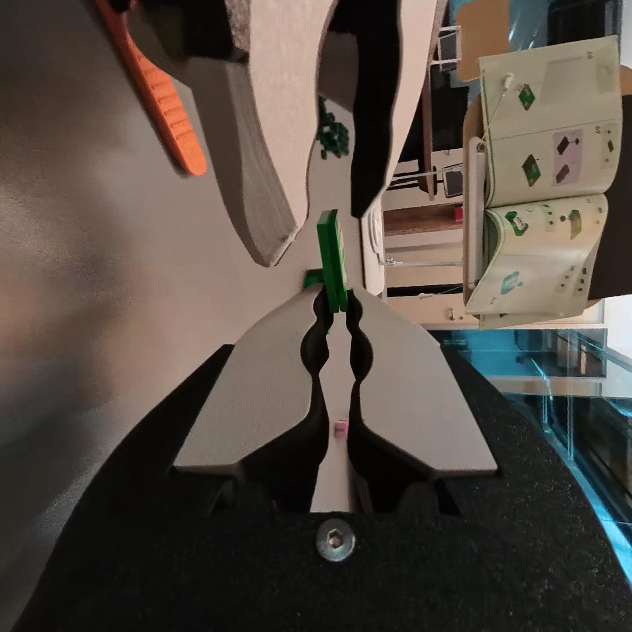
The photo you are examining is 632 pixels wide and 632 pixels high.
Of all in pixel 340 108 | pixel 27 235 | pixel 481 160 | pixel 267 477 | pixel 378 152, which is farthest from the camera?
pixel 481 160

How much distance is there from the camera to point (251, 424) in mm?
73

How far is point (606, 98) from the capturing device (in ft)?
1.297

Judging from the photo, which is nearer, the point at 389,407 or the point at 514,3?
the point at 389,407

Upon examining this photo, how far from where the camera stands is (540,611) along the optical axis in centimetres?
4.1

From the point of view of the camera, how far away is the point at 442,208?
2372mm

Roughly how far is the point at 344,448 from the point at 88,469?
298 mm

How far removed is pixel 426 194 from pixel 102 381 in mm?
3856

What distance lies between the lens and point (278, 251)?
0.099 meters

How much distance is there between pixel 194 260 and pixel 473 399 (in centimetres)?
13.5

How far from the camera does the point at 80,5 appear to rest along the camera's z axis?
11.3 centimetres

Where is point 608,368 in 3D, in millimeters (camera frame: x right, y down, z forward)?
(3073, 546, 3187)

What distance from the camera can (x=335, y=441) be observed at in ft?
1.129

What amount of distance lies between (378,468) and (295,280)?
20.4 cm

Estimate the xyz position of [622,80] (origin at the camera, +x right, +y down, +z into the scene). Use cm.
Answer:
(40.5, -31.2, 39.9)

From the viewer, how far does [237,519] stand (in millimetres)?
53

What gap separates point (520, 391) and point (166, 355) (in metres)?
4.341

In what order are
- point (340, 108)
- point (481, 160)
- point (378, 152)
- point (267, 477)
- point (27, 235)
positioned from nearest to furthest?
point (267, 477) < point (27, 235) < point (378, 152) < point (340, 108) < point (481, 160)

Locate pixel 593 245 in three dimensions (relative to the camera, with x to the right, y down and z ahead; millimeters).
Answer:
(411, -106, 452)

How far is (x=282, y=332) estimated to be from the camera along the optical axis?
0.100 m

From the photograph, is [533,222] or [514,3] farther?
[514,3]

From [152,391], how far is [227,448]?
8.3 centimetres
